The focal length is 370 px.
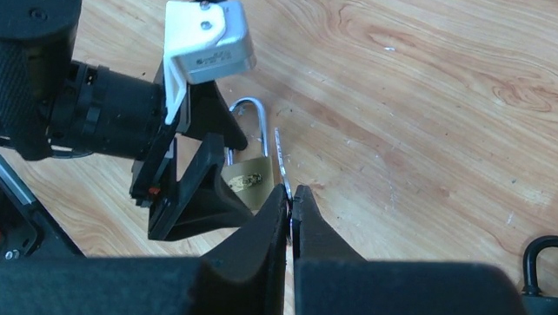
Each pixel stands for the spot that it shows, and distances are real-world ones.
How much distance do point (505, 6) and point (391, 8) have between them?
101 millimetres

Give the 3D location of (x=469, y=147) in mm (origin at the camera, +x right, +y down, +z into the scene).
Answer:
(158, -8, 296)

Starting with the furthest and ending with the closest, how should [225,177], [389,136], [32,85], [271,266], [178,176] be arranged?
[178,176]
[225,177]
[389,136]
[32,85]
[271,266]

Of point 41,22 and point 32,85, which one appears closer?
point 41,22

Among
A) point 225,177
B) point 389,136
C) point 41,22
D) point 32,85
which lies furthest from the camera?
point 225,177

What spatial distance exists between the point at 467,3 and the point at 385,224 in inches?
8.49

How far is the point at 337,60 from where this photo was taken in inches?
14.29

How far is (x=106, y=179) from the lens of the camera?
17.33 inches

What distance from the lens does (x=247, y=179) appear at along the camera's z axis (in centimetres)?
35.0

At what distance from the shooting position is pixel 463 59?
0.315 m

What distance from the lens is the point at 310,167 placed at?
0.347m

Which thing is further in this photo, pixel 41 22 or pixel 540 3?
pixel 540 3

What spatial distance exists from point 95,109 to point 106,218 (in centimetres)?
22.7

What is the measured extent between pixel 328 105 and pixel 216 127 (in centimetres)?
10.7

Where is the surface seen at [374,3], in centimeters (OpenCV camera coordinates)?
(9.6, -15.4, 36.3)

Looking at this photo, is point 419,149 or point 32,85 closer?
point 32,85

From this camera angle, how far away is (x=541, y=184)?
10.61 inches

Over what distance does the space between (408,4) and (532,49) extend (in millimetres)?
119

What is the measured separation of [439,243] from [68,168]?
16.63 inches

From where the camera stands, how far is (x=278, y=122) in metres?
0.371

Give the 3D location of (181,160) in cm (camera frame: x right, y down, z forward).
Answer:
(-10.3, 0.2, 40.7)

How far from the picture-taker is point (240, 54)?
0.210m

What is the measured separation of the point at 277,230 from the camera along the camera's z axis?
0.316 feet
